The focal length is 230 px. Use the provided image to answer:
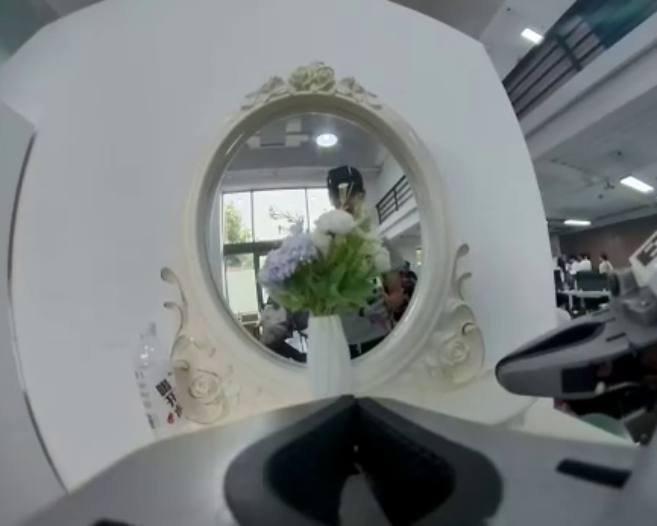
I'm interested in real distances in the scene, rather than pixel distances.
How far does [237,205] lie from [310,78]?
31.5cm

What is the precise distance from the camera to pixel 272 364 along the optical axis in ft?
1.260

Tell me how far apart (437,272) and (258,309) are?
1.168ft

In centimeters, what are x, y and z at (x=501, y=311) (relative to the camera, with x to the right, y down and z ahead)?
(43.9, 11.9, 47.7)

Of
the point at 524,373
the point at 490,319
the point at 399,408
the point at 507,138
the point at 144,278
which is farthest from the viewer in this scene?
the point at 507,138

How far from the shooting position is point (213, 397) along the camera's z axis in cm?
36.5

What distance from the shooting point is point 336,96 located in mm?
449

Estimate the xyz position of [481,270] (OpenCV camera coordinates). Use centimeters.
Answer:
(37.5, 1.3, 48.9)

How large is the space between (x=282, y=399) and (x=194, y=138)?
0.549 meters

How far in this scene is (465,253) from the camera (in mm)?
432

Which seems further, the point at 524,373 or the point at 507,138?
the point at 507,138

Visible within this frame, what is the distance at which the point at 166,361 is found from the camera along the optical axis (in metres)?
0.314

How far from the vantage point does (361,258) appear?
32.8 cm

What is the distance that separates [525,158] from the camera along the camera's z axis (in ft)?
1.773

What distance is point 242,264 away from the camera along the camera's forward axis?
43.8cm

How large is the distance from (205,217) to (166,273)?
12.7 centimetres

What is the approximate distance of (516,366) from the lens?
12.4 cm

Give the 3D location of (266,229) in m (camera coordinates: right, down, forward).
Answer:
(-0.126, -0.068, 0.461)

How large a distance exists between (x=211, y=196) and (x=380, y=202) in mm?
349

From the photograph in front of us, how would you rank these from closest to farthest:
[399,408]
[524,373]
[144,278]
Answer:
1. [399,408]
2. [524,373]
3. [144,278]

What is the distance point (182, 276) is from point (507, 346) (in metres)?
0.757

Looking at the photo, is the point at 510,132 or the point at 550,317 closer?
the point at 550,317

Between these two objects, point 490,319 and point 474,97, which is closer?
point 490,319
